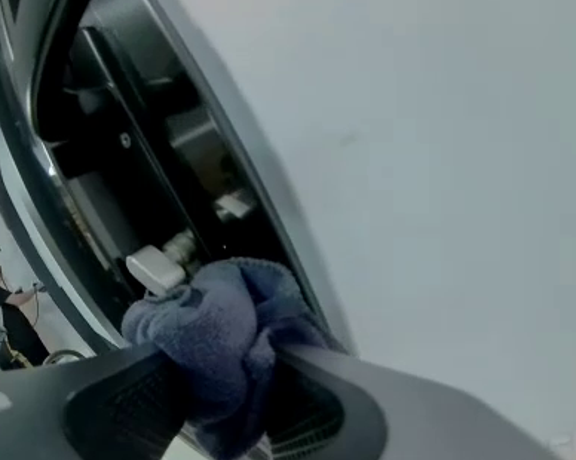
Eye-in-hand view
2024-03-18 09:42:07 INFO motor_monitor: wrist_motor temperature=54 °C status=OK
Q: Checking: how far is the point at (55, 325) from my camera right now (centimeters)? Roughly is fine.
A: 135 cm.
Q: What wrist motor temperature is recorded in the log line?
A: The recorded wrist motor temperature is 54 °C.
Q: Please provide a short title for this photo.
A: Gripper Holding a Bunched Cloth
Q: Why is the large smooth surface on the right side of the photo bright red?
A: It is not red; it is pale grey or whitish.
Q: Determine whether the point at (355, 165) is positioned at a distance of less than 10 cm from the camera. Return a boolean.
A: True
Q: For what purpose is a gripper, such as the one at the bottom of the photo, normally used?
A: A gripper is normally used to grasp, hold and move objects.
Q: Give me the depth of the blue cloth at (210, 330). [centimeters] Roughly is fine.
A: 8 cm.
